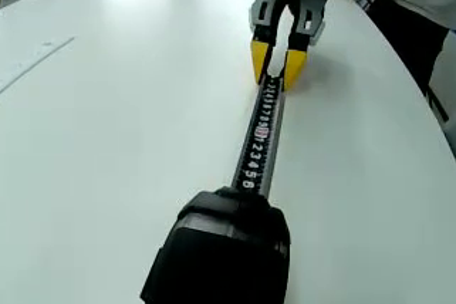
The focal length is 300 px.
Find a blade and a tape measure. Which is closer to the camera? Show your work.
Blade: at (262, 128), depth ≈ 26.2 cm
Tape measure: at (215, 297), depth ≈ 8.4 cm
Compare the depths: 8.4 < 26.2
Closer to the camera: tape measure
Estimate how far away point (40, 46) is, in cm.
41.1
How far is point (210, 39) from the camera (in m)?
0.414
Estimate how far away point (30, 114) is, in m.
0.277
